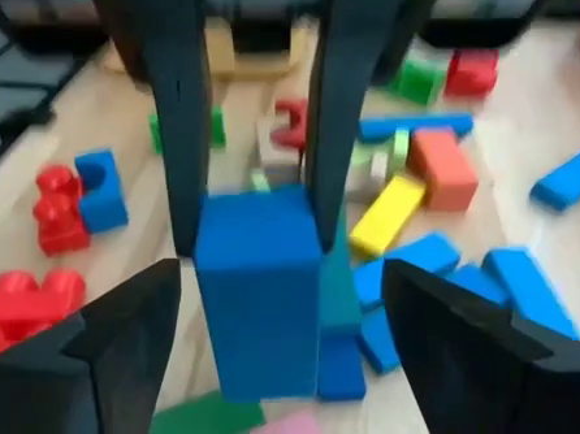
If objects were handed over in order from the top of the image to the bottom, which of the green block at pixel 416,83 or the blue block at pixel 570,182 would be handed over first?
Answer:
the green block
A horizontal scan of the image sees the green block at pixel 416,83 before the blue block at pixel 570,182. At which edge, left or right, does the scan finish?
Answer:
right
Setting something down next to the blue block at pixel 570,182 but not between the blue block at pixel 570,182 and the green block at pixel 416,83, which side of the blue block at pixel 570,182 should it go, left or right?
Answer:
right
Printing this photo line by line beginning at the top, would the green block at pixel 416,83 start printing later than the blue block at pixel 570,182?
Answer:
no
